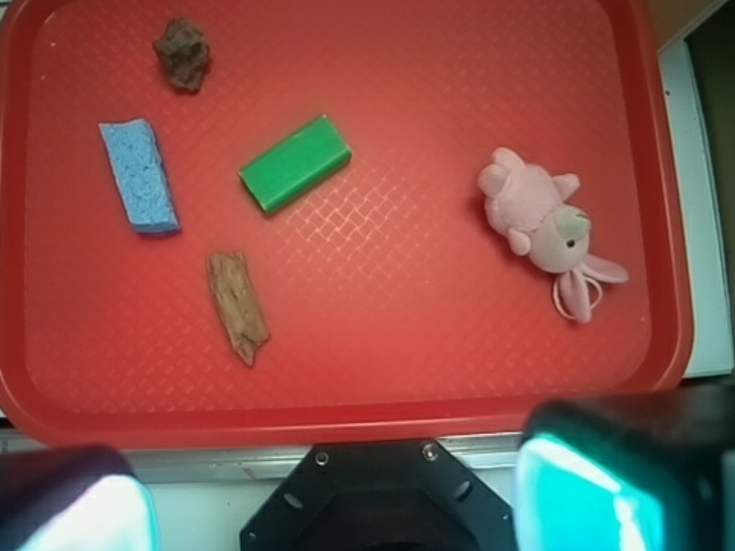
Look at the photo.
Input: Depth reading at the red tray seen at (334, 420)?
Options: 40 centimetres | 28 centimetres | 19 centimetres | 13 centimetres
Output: 28 centimetres
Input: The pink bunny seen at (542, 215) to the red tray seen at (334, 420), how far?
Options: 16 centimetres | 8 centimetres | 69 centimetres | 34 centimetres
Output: 16 centimetres
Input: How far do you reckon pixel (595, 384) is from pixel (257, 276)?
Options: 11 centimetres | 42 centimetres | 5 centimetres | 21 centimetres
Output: 21 centimetres
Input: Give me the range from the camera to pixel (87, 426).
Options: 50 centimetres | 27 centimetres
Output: 27 centimetres
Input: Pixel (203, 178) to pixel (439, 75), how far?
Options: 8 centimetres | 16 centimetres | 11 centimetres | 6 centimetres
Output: 16 centimetres
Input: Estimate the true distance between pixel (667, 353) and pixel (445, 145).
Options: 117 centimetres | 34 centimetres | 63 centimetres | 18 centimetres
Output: 18 centimetres
